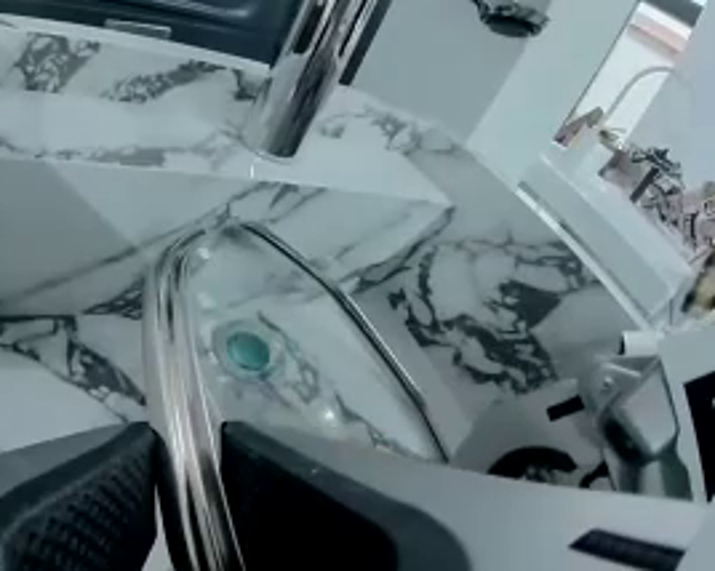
Prompt: Report the depth value at the chrome faucet at 324,36. Give it in mm. Roughly is fine.
Response: 222

Prompt: how far apart the chrome faucet at 324,36 and the spot at 308,356
Give it in mm. Roughly is fine.
Response: 247

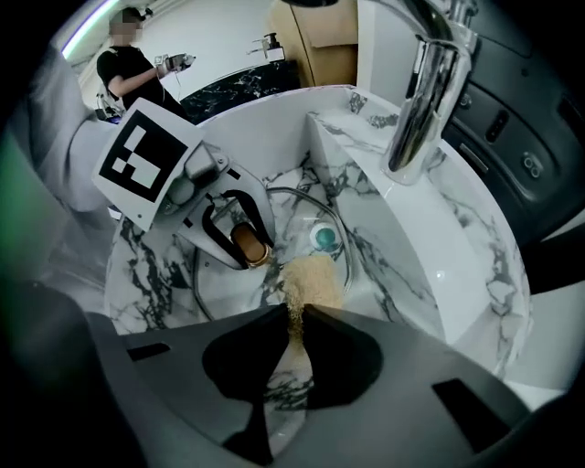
Prompt: Report the depth value at the spot at 264,228. Give it in mm. Roughly is fine.
Response: 173

Prompt: how far apart the spot at 419,261 and the lid at 294,218
Give it in mm. Roughly is fine.
Response: 220

